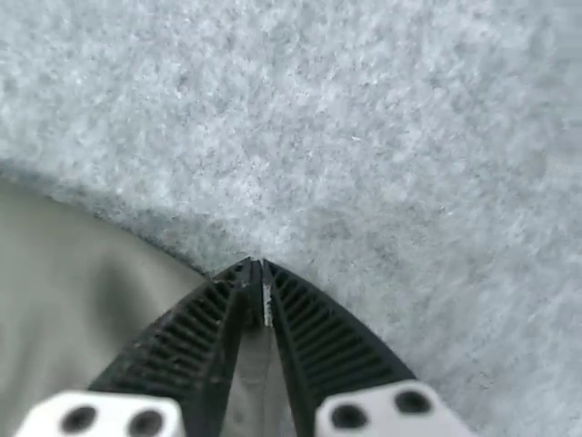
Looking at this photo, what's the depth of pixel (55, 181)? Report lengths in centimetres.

14.2 centimetres

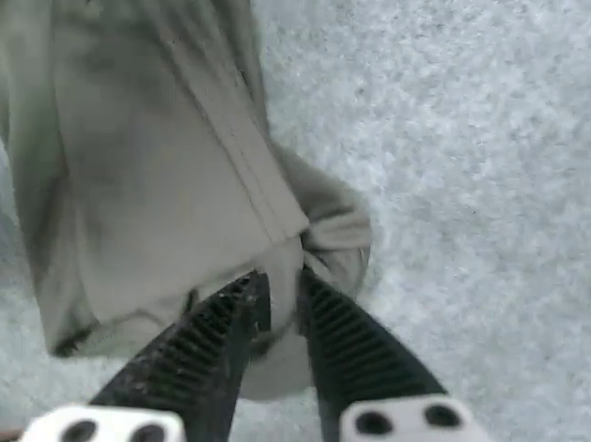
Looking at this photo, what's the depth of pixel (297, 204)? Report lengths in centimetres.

19.1 centimetres

